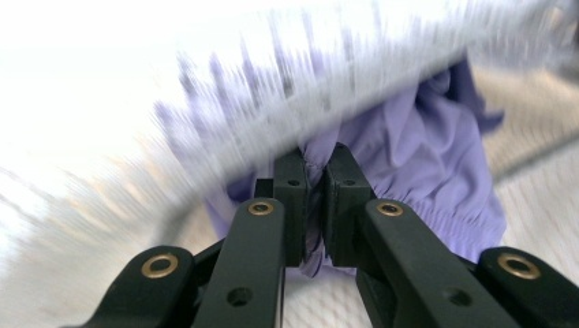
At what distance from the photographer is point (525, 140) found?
218 mm

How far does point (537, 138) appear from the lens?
21.9 centimetres

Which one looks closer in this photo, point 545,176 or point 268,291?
point 268,291

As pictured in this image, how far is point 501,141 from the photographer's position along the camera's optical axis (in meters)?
0.216

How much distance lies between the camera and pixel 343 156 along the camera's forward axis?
0.324 feet

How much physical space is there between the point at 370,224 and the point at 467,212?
110mm

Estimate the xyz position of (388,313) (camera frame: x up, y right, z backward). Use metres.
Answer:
(-0.033, 0.022, -0.064)

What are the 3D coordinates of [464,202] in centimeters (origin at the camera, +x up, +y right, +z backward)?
(-2.0, 9.0, -15.1)

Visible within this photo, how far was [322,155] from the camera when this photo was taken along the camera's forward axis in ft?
0.325

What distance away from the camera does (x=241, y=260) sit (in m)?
0.057

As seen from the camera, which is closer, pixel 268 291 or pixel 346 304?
pixel 268 291

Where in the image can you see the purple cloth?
(417,155)

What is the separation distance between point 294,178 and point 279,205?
0.014m

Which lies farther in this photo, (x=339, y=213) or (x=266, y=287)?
(x=339, y=213)

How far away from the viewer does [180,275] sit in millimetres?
55

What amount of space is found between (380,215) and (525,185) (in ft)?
0.615

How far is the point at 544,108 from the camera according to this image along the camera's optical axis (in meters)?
0.235
